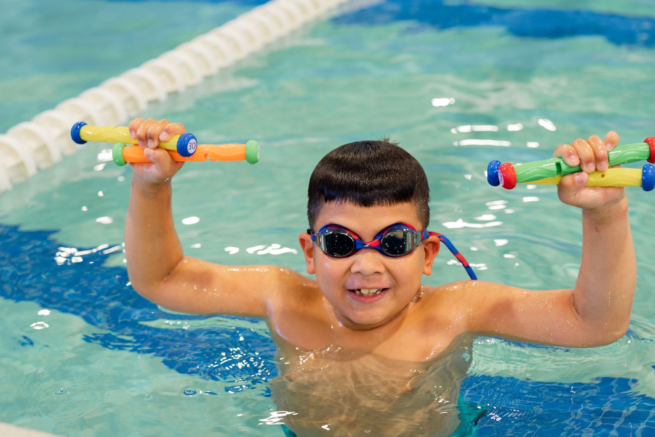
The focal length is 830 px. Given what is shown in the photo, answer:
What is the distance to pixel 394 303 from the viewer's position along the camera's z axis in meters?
2.25

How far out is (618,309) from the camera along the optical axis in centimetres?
206

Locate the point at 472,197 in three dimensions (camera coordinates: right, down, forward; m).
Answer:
(0.69, -0.10, 3.90)

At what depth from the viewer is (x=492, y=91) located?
515 cm

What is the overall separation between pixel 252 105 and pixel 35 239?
6.09 ft

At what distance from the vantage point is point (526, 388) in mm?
2672

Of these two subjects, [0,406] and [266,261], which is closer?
[0,406]

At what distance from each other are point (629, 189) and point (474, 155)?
32.1 inches

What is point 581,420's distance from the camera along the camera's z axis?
2512 mm

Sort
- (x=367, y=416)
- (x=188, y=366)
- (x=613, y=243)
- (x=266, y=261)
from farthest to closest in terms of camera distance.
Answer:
(x=266, y=261) > (x=188, y=366) > (x=367, y=416) > (x=613, y=243)

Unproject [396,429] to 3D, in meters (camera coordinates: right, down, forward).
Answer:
(0.20, 0.60, 2.36)

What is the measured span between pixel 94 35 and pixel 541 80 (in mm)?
3859

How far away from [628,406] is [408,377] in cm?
73

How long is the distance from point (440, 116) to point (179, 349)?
2.46 m

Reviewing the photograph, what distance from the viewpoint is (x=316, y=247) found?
2.28m

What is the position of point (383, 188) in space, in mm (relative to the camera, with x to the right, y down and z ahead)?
(150, -79, 2198)

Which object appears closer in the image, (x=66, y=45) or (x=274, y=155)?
(x=274, y=155)

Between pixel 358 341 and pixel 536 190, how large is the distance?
183cm

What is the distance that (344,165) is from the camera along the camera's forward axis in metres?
2.24

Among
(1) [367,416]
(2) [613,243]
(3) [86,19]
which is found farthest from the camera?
(3) [86,19]

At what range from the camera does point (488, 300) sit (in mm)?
2366

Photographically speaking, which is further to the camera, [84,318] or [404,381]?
[84,318]

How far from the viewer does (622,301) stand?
2.05 meters
